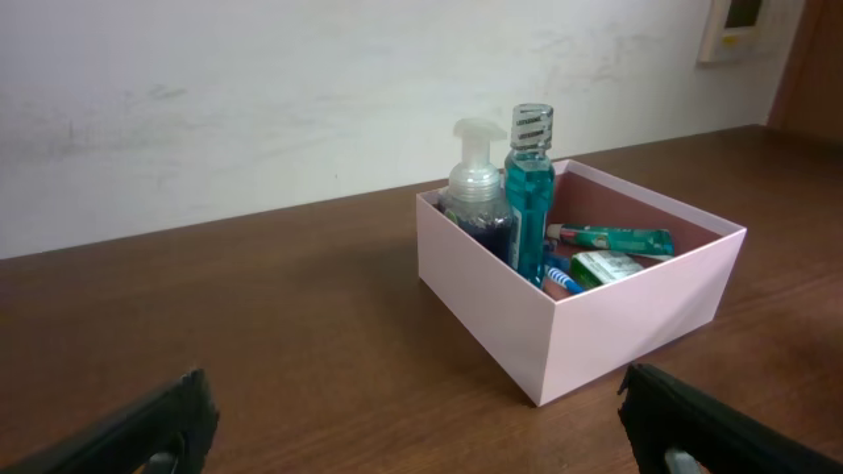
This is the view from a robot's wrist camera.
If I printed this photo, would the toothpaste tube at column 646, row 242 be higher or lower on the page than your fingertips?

higher

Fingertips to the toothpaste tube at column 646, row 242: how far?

14.5 in

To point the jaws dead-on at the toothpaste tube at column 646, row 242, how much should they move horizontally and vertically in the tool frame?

right: 8.2 in, then down: 4.2 in

